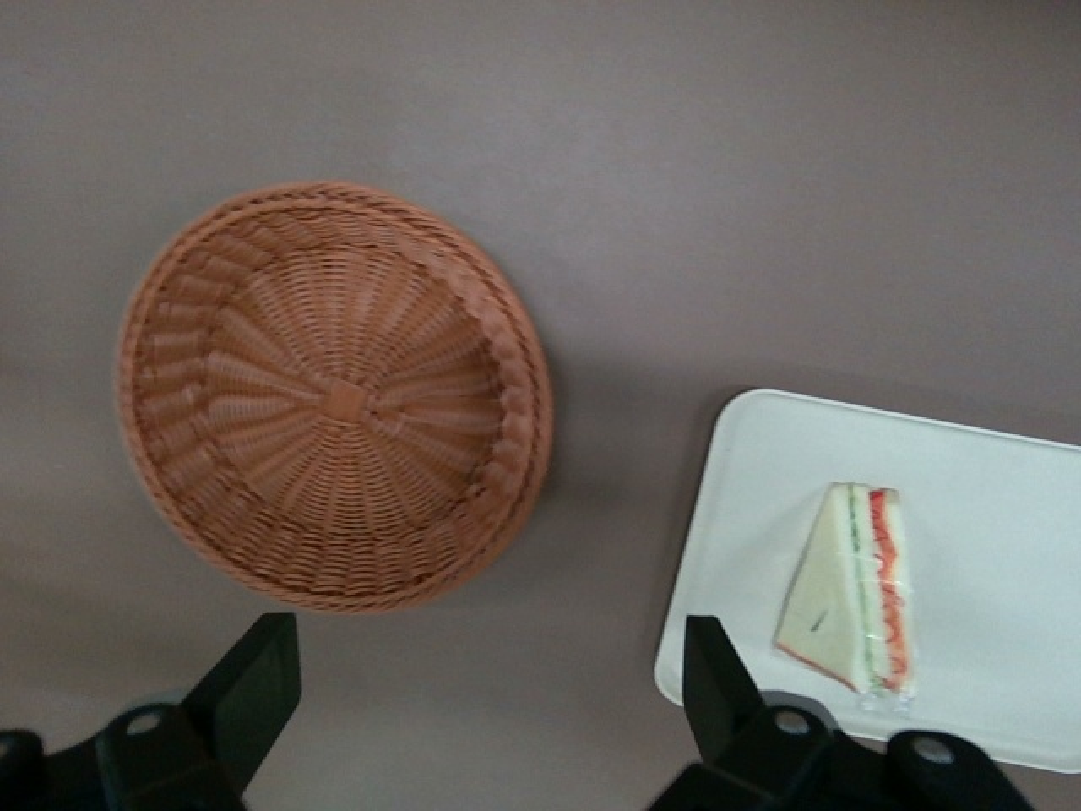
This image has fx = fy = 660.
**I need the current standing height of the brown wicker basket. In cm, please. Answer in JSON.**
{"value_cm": 5.8}

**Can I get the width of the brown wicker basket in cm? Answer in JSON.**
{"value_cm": 28.8}

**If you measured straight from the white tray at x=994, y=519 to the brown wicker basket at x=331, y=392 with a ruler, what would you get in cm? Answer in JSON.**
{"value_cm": 50.0}

